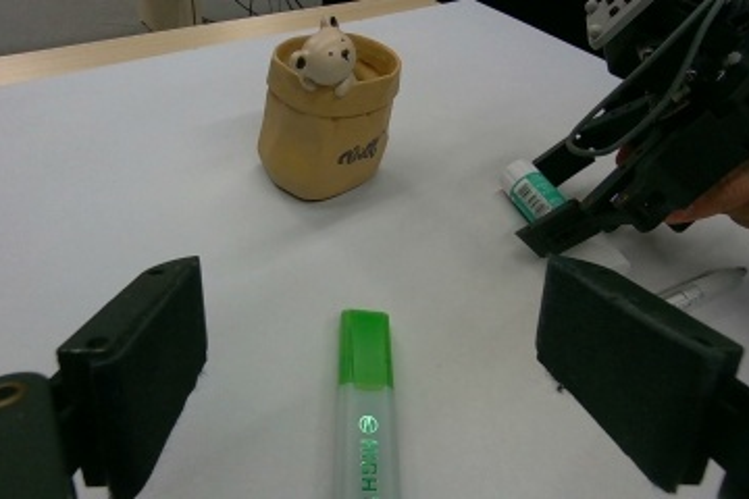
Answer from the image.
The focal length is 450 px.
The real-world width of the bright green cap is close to 2.3 centimetres.
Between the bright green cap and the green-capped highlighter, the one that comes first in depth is the green-capped highlighter.
